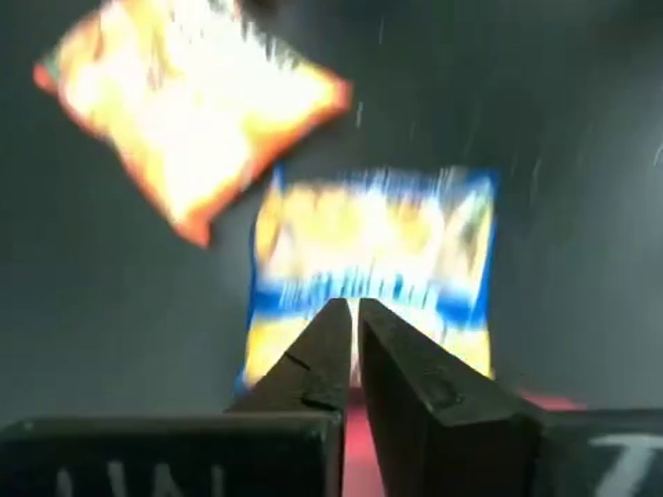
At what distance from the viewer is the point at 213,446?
1.36 inches

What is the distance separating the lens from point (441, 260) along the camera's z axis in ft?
0.763

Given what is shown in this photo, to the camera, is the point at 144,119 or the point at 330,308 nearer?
the point at 330,308

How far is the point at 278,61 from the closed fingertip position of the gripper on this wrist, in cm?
17.6

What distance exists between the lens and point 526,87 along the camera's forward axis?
275 millimetres

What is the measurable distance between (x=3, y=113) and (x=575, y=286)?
0.357 m

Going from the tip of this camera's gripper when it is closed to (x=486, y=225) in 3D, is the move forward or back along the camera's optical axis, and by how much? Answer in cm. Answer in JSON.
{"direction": "forward", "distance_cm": 12.1}

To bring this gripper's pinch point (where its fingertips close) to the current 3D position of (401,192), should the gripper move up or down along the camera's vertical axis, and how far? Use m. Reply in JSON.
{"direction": "up", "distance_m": 0.047}

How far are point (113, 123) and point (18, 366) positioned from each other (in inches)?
6.05

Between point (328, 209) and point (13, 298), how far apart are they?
0.197 m

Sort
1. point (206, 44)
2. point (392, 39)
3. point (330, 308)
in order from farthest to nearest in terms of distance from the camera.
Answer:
point (392, 39) > point (206, 44) > point (330, 308)

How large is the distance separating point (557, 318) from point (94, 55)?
30.9 cm

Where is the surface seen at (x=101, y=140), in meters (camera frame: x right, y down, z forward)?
(-0.138, -0.065, 0.268)

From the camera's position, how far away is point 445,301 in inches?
8.97

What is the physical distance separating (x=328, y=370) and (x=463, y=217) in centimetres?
18.0

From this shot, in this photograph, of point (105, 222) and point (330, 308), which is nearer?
point (330, 308)

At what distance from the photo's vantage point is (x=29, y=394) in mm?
261

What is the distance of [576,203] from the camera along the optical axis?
0.888 feet

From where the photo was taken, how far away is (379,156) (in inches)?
10.65

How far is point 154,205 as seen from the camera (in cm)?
26.7

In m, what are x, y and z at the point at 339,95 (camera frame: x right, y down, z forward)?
(0.004, -0.081, 0.241)

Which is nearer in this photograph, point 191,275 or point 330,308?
point 330,308

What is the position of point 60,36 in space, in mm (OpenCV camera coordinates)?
(-166, -130, 270)

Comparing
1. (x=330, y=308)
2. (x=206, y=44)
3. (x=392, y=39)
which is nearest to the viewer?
(x=330, y=308)

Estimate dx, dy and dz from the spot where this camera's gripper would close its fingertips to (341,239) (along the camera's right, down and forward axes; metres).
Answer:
(-0.002, -0.022, 0.118)

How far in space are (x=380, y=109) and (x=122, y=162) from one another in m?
0.158

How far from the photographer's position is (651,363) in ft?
0.870
